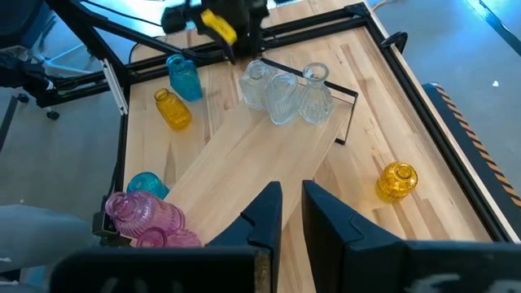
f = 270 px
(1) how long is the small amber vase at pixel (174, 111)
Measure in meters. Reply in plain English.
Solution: Physically, the small amber vase at pixel (174, 111) is about 0.113 m in length.
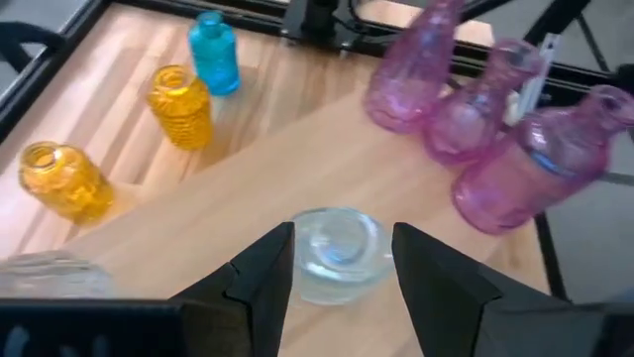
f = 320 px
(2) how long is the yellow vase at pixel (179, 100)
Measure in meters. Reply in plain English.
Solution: Physically, the yellow vase at pixel (179, 100) is about 0.109 m in length.
